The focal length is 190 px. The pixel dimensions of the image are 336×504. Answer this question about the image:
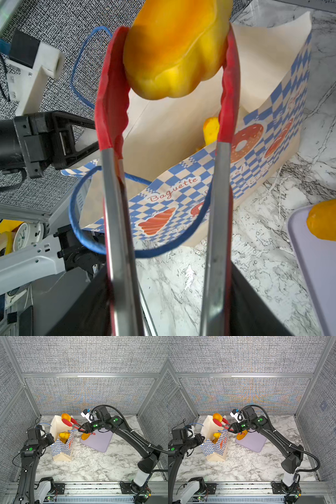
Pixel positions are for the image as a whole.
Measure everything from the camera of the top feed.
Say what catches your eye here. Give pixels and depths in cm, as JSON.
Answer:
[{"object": "ridged loaf", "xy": [177, 49], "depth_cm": 9.4}]

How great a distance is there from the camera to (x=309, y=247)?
304 millimetres

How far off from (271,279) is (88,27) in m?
0.64

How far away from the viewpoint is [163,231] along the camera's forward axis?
27.0 centimetres

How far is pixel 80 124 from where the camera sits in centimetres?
24.6

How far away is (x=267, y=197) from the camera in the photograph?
0.36 meters

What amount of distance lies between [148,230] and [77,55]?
1.534 feet

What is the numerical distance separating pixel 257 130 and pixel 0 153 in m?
0.28

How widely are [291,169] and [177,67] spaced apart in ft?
1.14

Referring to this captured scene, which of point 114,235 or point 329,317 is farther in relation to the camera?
point 329,317

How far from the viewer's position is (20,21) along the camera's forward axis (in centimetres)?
39.3

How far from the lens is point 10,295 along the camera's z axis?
676 mm

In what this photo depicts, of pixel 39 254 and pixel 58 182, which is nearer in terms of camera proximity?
pixel 39 254

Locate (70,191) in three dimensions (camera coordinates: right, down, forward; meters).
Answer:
(-0.374, 0.080, 0.725)

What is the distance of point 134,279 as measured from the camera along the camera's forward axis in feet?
0.24

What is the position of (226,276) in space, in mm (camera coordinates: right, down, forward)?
(21, 37, 69)

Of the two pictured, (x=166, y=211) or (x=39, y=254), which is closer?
(x=166, y=211)

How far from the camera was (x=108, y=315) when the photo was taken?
0.08m
